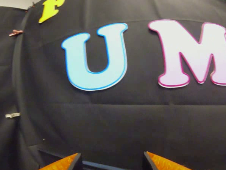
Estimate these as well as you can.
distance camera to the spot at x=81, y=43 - 54.0 centimetres.
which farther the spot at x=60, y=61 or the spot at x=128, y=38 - The spot at x=60, y=61.
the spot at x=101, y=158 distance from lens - 51.6 centimetres.
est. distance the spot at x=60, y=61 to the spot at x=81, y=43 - 15.2 centimetres.
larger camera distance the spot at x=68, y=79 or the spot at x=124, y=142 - The spot at x=68, y=79.
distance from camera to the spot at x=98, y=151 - 52.1 centimetres.
